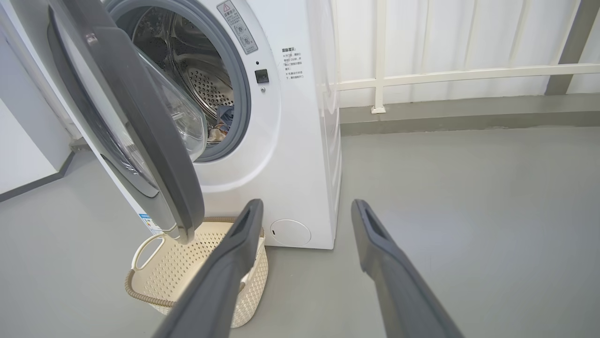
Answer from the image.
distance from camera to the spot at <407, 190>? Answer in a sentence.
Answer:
I'd estimate 692 millimeters.
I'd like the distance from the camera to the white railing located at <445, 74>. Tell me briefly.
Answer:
Roughly 919 millimeters.
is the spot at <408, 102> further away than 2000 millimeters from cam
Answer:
No.
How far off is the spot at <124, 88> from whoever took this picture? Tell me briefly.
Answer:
Close to 181 millimeters.
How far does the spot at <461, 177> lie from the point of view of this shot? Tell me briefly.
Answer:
Looks like 696 millimeters.
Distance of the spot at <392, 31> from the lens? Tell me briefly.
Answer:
876 millimeters, roughly.
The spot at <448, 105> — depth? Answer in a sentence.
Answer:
The spot at <448, 105> sits about 1007 millimeters away.
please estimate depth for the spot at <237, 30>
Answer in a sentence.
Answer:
It's 338 millimeters away.
